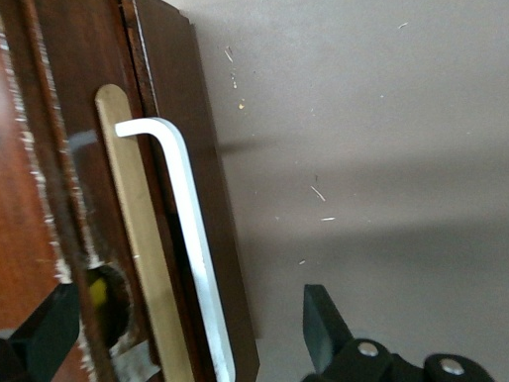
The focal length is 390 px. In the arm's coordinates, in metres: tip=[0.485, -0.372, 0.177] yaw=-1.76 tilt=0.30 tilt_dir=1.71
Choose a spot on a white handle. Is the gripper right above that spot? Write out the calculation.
White handle: at (160, 129)
Spot straight below the gripper: (212, 261)
Error right in the image ≈ -0.024 m
Error up in the image ≈ 0.067 m
Image right, in the arm's axes = (cos(yaw), sin(yaw)) = (cos(-1.76), sin(-1.76)) = (-0.188, -0.982)
Image up, in the arm's axes = (-sin(yaw), cos(yaw)) = (0.982, -0.188)
Move = error right × image right + error up × image up = -0.024 × (-0.188, -0.982) + 0.067 × (0.982, -0.188) = (0.070, 0.011) m
New position = tip + move = (0.485, -0.372) + (0.070, 0.011) = (0.555, -0.361) m
Distance to move = √(0.070² + 0.011²) = 0.071 m
Lined up (within 0.02 m)? 0.071 ≥ 0.02, so no
